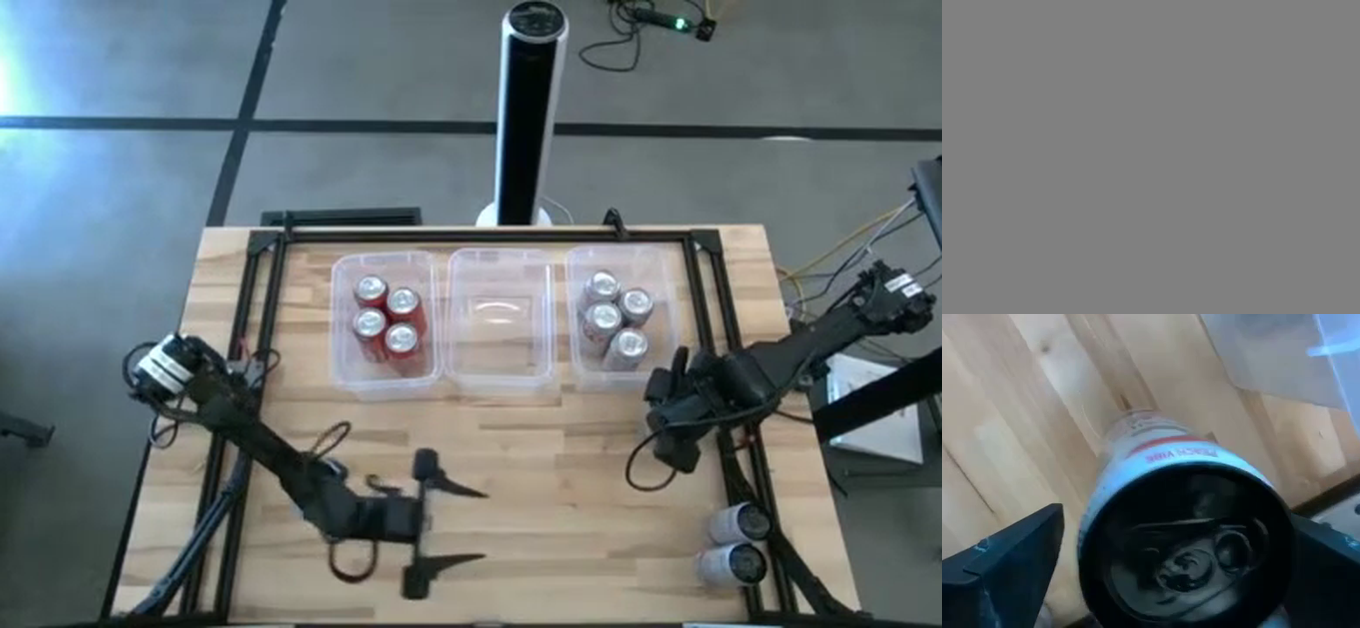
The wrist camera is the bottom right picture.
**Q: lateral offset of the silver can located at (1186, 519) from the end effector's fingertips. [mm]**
4 mm right

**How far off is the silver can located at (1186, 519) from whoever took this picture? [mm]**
81 mm

